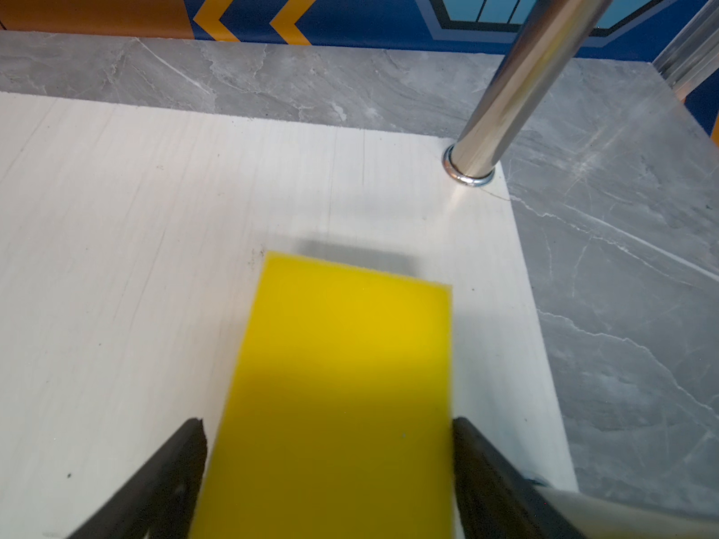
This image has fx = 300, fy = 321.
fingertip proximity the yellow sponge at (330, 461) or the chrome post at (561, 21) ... The yellow sponge.
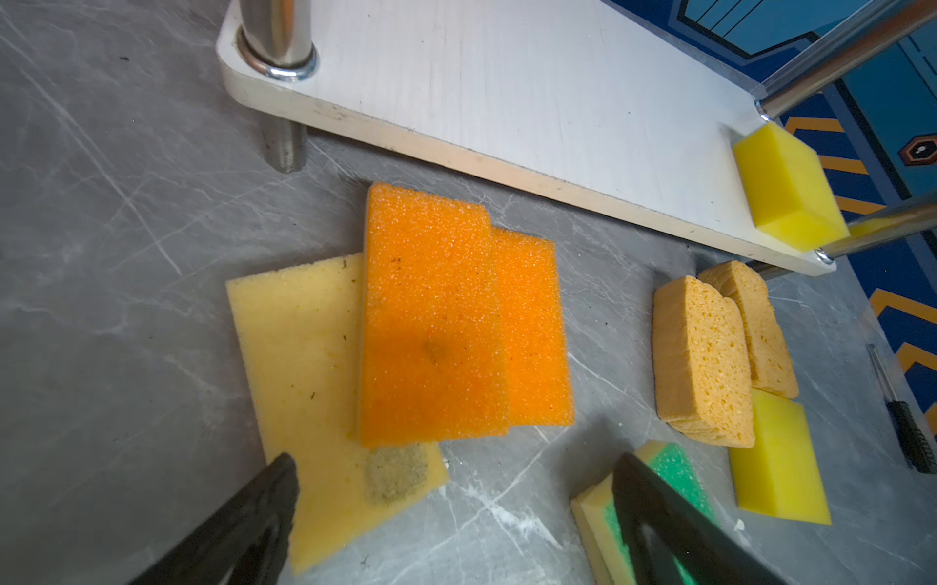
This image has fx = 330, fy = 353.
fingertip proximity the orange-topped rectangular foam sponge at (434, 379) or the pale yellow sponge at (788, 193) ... The orange-topped rectangular foam sponge.
